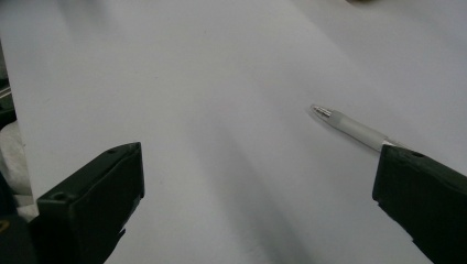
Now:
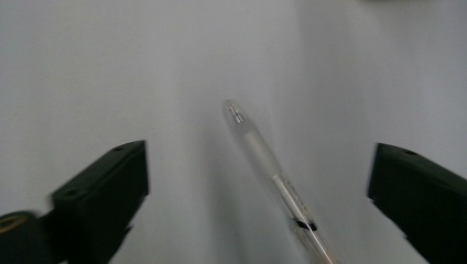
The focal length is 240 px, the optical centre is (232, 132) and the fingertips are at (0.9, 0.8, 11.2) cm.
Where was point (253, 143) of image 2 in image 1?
[349, 125]
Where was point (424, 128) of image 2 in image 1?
out of view
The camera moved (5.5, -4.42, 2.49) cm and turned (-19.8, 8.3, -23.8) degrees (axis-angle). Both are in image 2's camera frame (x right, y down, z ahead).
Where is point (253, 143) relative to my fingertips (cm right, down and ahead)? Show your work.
Same point in image 1: (349, 125)
Lens distortion: small
Without the rotation = (349, 125) rotated by (19.8, -8.3, 23.8) degrees = (323, 85)
Parallax in x = 323 - 253 = 70 px
Pixels from centre = 323 - 232 = 91 px
Depth = (focal length * move right - pixels from centre * move ahead) / parallax = (240 * 5.5 - 91 * 2.49) / 70 = (1320 - 226.59) / 70 = 1093.41 / 70 = 15.6 cm
Right of the camera = (x - centre x) * depth / focal length = (253 - 232) * 15.6 / 240 = 1.4 cm
Down from the camera = (y - centre y) * depth / focal length = (143 - 132) * 15.6 / 240 = 0.7 cm
From the fingertips = (right, down, depth) - fingertips = (1.4, 0.7, 15.6) - (0.9, 0.8, 11.2) = (0.5, -0.1, 4.4) cm
Is that point where the fingertips would close? no
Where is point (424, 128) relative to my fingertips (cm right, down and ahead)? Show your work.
Same point in image 1: out of view, so can't triangulate
Depth: about 16.1 cm
Right of the camera = (x - centre x) * depth / focal length = (424 - 232) * 16.1 / 240 = 12.9 cm
Down from the camera = (y - centre y) * depth / focal length = (128 - 132) * 16.1 / 240 = -0.3 cm
From the fingertips = (right, down, depth) - fingertips = (12.9, -0.3, 16.1) - (0.9, 0.8, 11.2) = (12.0, -1.1, 4.9) cm
Is that point where the fingertips would close? no
